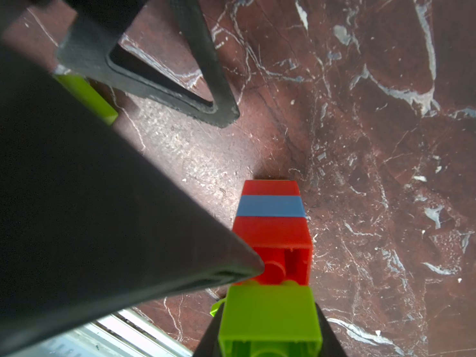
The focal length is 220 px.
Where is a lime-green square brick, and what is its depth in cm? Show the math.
Pixel: (269, 328)
Endpoints: (218, 335), (321, 335)
Apparent size = 321 − 218 = 103 px
Physical size ≈ 3.2 cm
Depth = focal length × physical size ÷ apparent size = 220 × 3.2 ÷ 103 = 6.8 cm
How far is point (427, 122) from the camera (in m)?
0.158
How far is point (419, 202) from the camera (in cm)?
18.4
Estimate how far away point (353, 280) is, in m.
0.220
